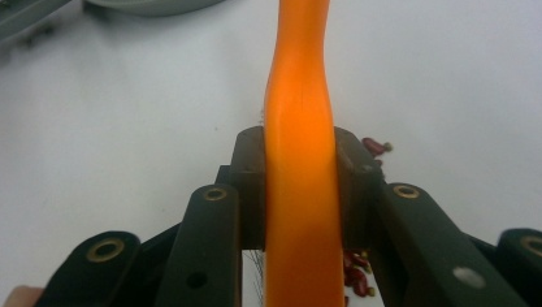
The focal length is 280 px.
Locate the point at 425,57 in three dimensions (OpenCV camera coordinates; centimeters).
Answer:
(11.3, -7.0, 20.5)

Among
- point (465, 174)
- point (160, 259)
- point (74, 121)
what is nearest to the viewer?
point (160, 259)

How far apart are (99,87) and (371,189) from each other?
25.2 centimetres

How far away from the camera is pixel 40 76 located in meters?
0.259

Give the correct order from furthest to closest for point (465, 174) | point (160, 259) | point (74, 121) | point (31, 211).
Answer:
point (74, 121), point (31, 211), point (465, 174), point (160, 259)

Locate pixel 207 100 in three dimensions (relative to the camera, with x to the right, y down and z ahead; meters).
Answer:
(-0.050, -0.041, 0.221)

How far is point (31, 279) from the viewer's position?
0.630 ft

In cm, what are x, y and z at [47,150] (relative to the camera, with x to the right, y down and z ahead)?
(-18.2, -0.3, 22.9)

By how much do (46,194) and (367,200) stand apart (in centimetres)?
24.1

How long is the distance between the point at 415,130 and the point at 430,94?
0.031 m

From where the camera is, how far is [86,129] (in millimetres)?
230

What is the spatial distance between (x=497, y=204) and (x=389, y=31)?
0.142 m

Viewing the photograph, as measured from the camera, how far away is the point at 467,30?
0.208 metres

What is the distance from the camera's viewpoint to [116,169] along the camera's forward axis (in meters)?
0.212

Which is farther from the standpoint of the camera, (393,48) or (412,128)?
(393,48)

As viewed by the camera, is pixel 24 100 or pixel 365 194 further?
pixel 24 100

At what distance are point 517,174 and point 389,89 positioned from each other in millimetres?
93

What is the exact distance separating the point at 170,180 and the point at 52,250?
9.5 centimetres

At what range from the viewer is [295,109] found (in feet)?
0.238

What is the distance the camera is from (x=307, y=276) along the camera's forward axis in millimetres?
76

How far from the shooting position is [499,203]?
164 millimetres

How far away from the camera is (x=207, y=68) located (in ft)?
0.761

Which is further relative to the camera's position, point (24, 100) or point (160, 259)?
point (24, 100)
